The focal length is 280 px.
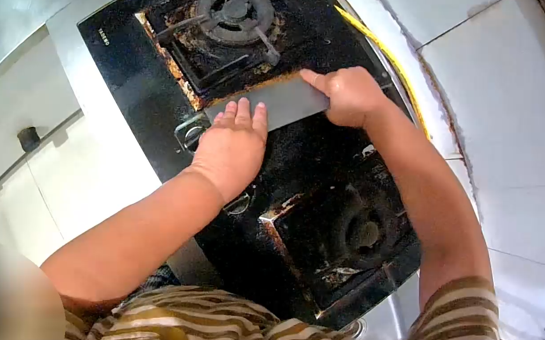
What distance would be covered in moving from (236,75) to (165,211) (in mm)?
249

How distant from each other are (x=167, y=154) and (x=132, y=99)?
4.24 inches

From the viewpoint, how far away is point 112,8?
0.372 m

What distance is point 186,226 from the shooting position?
26.8 cm

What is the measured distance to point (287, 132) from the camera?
0.439 metres

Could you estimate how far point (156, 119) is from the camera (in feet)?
1.271

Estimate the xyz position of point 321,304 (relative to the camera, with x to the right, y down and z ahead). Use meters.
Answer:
(0.094, 0.228, 0.434)

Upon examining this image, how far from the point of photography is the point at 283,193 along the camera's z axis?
0.421m

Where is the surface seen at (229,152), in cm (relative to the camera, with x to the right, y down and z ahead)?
(-4.8, -1.9, 30.5)

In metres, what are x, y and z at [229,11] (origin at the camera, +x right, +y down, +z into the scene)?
(-0.057, -0.256, 0.387)

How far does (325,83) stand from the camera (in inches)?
15.06

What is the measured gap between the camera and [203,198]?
11.22 inches

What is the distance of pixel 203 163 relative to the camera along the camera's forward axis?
0.302 m

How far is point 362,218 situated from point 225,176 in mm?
249

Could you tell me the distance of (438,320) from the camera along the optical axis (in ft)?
0.647
